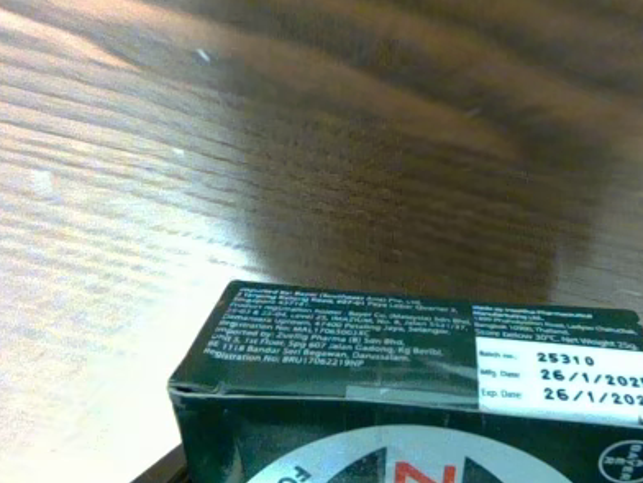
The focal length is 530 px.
1. Which one is closer to the lens, pixel x=315, y=18 or pixel x=148, y=268, in this image?
Pixel x=315, y=18.
2. Pixel x=104, y=124 or pixel x=177, y=411, which one's closer?
Pixel x=177, y=411.
3. What's the range from the camera to pixel x=491, y=227 (cm)?
10.6 cm.
